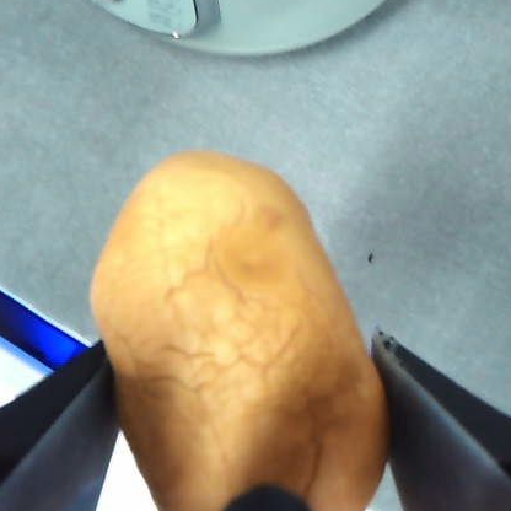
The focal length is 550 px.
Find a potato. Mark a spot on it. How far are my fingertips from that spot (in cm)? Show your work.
Where the fingertips would meet: pixel (258, 344), depth ≈ 13.4 cm
Potato: pixel (237, 349), depth ≈ 9.0 cm
Ahead = object depth - fingertip depth = 9.0 - 13.4 = -4.4 cm
Right of the fingertips ≈ -0.3 cm
Down from the fingertips ≈ -0.8 cm
Straight-line distance = √(ahead² + right² + down²) = √((-4.4)² + (-0.3)² + (-0.8)²) = 4.5 cm
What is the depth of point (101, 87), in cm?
34.7
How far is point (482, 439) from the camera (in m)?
0.086
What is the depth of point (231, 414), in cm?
8.7
